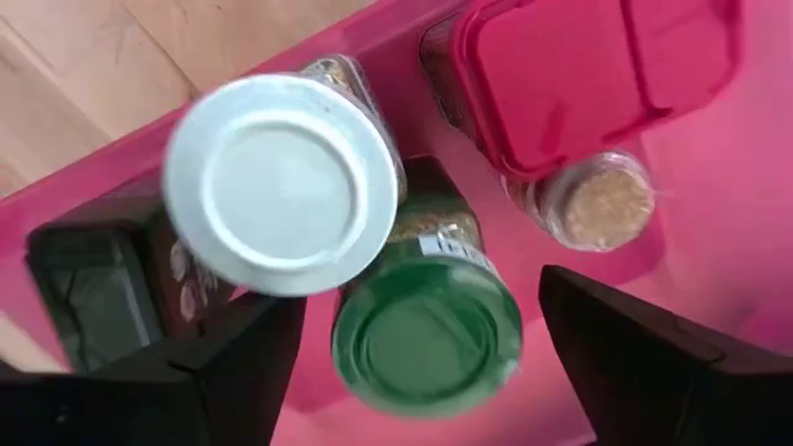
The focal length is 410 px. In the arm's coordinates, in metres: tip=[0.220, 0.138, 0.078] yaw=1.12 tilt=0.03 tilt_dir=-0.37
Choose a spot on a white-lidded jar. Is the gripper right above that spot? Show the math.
White-lidded jar: pixel (281, 187)
Spot straight below the gripper: (434, 289)
Error right in the image ≈ -0.032 m
Error up in the image ≈ 0.034 m
Image right, in the arm's axes = (cos(yaw), sin(yaw)) = (cos(1.12), sin(1.12)) = (0.436, 0.900)
Image up, in the arm's axes = (-sin(yaw), cos(yaw)) = (-0.900, 0.436)
Move = error right * image right + error up * image up = -0.032 * (0.436, 0.900) + 0.034 * (-0.900, 0.436) = (-0.045, -0.014) m
Target = tip + move = (0.220, 0.138) + (-0.045, -0.014) = (0.175, 0.124) m
Distance to move = sqrt((-0.045)^2 + (-0.014)^2) = 0.047 m
Lined up (within 0.02 m)? 0.047 >= 0.02, so no
